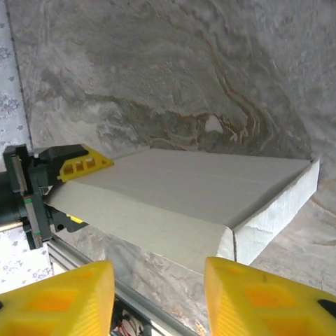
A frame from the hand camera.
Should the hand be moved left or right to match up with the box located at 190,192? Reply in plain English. The answer is right.
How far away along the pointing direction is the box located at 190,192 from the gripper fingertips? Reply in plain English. About 89 mm.
